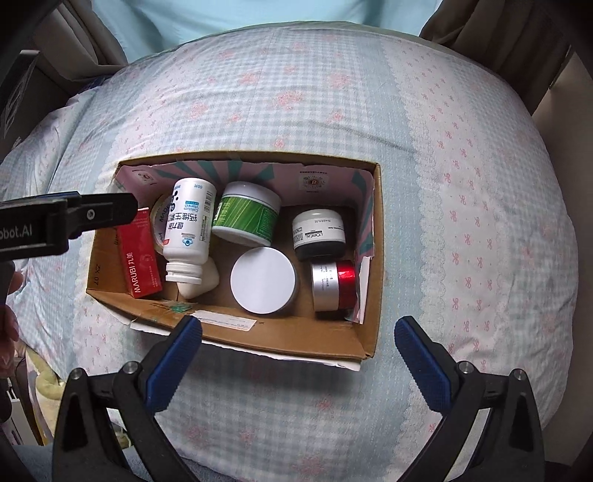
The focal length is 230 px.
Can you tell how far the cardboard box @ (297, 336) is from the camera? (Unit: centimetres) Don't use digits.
nineteen centimetres
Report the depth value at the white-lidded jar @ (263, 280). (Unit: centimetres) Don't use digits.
twenty-three centimetres
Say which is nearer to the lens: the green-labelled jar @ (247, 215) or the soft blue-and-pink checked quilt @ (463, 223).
the green-labelled jar
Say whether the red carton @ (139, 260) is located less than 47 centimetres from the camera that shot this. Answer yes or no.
yes
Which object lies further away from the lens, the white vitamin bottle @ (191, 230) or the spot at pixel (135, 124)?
the spot at pixel (135, 124)
